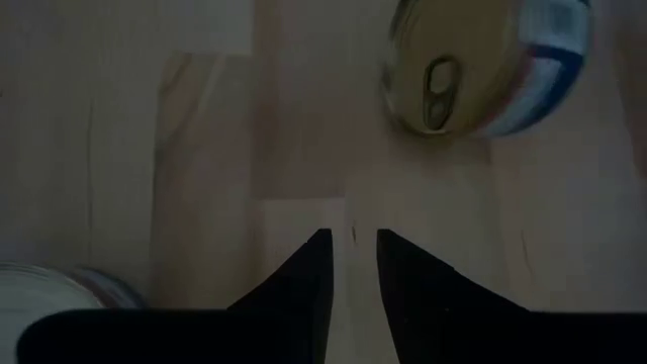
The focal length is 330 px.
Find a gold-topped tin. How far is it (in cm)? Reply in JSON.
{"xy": [475, 71], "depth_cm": 13.2}
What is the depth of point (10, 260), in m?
0.138
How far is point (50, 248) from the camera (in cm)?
14.1
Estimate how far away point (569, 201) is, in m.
0.200
